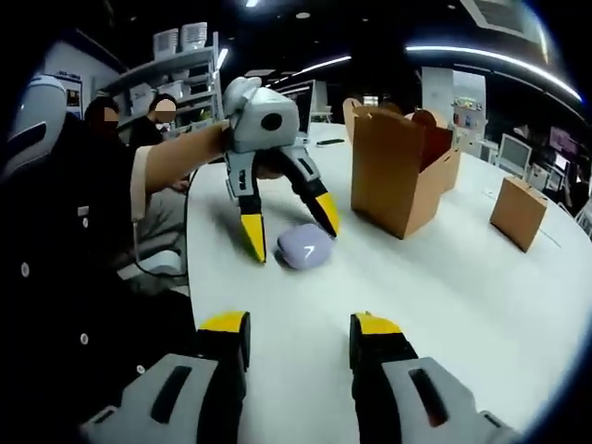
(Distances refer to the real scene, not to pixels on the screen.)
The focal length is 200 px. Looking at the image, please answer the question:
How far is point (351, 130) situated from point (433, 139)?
0.358ft

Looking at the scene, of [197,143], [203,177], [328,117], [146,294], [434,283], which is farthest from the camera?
[328,117]

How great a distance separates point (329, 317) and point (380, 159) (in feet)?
0.552

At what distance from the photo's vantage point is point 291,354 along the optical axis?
0.115m

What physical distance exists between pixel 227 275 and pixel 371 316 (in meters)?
0.145

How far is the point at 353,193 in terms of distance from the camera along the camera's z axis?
10.15 inches

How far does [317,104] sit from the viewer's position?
4.787m

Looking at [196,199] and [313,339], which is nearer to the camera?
[313,339]

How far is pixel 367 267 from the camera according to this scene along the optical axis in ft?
0.589

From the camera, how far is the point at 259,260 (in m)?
0.200

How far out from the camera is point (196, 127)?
1.783 meters

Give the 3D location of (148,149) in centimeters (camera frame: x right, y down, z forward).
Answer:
(-26.9, -13.1, 25.1)

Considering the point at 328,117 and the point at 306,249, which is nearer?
the point at 306,249

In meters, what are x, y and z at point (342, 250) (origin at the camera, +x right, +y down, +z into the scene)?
(0.046, 0.029, 0.205)

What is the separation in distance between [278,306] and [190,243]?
0.157m

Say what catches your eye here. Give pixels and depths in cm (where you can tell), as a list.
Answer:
- open box (398, 166): 17.9 cm
- small shut brown box (518, 211)

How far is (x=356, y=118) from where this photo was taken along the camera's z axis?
20.0 cm

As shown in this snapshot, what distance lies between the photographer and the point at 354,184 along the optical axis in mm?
249
